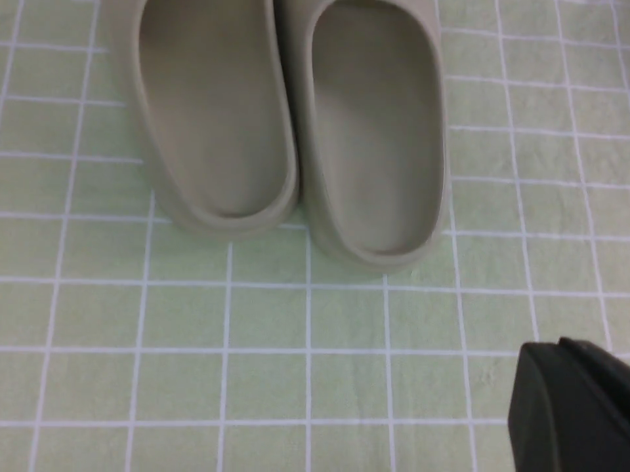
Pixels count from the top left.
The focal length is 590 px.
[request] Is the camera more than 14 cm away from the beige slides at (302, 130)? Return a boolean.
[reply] True
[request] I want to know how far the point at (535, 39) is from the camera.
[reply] ~44.1 cm
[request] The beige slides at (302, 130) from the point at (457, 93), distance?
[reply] ~12.9 cm
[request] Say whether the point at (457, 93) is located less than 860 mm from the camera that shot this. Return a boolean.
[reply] True
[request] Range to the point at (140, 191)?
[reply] ~36.7 cm
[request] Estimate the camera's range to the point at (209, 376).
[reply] ~33.6 cm
